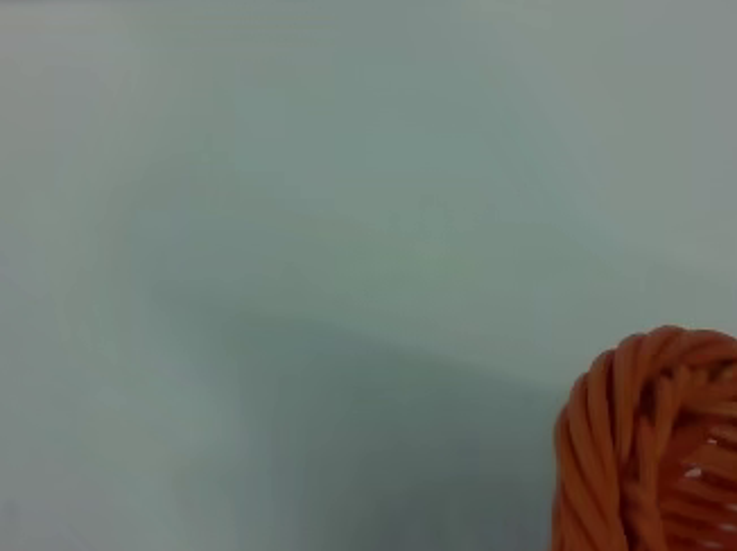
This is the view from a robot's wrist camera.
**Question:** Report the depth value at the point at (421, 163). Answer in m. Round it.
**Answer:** Roughly 0.38 m

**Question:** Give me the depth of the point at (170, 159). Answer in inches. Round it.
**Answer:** Roughly 14 in

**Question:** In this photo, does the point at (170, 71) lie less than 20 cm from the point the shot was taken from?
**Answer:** Nope

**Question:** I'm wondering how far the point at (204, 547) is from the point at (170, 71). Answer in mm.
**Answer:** Roughly 137 mm

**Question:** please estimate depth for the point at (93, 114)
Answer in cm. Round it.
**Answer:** Roughly 34 cm

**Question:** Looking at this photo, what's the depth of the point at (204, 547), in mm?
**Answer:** Roughly 284 mm

